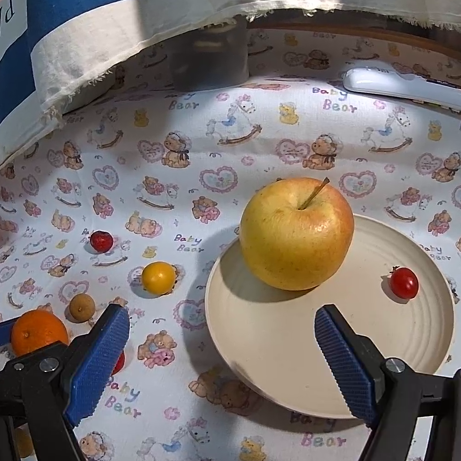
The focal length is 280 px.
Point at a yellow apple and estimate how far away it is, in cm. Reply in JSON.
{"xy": [291, 248], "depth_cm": 17.6}
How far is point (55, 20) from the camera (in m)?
0.114
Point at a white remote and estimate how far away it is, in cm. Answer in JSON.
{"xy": [365, 78], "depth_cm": 18.0}
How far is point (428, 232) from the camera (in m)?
0.249
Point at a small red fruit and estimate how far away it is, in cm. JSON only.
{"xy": [102, 242], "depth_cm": 28.1}
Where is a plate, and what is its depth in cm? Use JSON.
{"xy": [261, 326], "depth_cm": 19.6}
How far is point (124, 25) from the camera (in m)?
0.145
